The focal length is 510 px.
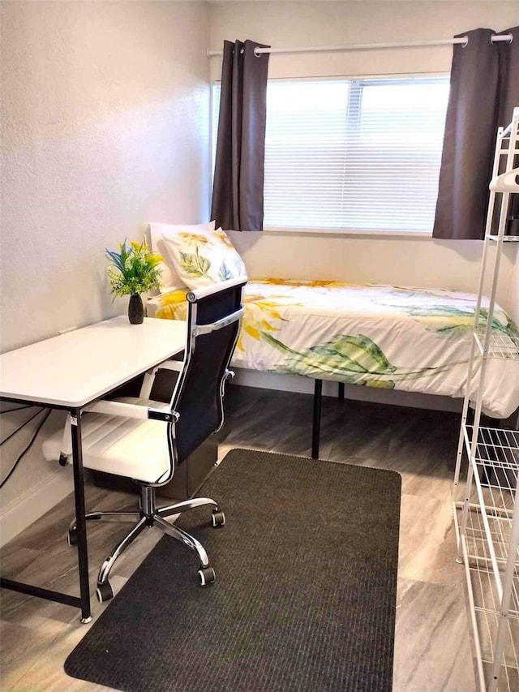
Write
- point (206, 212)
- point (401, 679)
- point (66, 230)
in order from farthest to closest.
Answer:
point (206, 212), point (66, 230), point (401, 679)

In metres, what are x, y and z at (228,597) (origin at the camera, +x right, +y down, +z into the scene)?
(-0.11, 0.87, 1.76)

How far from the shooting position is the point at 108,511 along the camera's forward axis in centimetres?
214

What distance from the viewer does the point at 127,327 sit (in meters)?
2.37

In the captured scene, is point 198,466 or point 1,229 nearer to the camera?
point 1,229

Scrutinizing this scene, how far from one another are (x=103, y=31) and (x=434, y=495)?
8.77ft

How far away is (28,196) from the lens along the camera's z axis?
1993 millimetres

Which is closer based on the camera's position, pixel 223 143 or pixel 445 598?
pixel 445 598

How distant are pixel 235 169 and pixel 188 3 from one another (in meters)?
1.03

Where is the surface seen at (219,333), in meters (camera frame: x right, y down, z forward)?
(-0.14, -0.04, 1.71)

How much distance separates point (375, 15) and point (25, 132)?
8.09 ft

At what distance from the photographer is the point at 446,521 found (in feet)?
7.36

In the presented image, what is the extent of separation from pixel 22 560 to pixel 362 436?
1922mm

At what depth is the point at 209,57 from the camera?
3594 millimetres

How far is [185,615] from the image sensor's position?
1.68 metres

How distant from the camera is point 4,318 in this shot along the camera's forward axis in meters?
1.92

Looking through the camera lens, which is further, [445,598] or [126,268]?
[126,268]

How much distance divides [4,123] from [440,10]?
274 cm

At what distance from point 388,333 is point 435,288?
1101 mm

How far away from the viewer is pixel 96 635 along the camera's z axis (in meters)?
1.59

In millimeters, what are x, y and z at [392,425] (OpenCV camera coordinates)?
(844, 506, 3242)

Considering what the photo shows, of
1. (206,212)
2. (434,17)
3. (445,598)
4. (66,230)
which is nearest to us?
(445,598)

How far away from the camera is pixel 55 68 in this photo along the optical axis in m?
2.07
